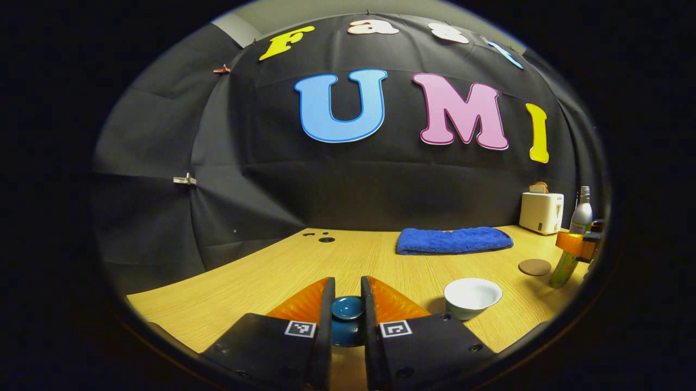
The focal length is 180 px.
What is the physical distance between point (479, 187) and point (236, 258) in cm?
97.6

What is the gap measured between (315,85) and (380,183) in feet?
1.576

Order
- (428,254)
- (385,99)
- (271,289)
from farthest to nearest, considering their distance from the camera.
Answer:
1. (385,99)
2. (428,254)
3. (271,289)

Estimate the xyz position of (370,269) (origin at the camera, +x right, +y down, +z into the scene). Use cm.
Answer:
(4.8, 15.8, 32.7)

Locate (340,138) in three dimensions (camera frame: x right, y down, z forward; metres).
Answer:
(-0.023, -0.232, 0.534)

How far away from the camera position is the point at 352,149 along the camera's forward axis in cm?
54.9

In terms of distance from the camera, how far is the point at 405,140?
0.508m

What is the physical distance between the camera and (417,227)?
0.588m

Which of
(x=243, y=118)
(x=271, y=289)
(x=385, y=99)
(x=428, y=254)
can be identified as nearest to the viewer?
(x=271, y=289)

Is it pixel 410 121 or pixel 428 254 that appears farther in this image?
pixel 410 121

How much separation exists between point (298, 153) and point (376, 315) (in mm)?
603

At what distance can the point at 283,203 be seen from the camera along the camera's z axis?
2.144 ft

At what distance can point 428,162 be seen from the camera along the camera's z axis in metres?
0.512

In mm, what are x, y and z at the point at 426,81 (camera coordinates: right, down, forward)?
(280, -480, 425)

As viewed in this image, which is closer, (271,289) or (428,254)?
(271,289)

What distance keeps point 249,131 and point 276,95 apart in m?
0.206

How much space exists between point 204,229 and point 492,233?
0.989 meters

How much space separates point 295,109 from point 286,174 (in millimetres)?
278

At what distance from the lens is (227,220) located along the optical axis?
56.2cm

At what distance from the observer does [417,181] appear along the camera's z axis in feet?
1.766

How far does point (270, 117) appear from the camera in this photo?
563 millimetres

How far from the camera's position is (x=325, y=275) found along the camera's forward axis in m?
0.299
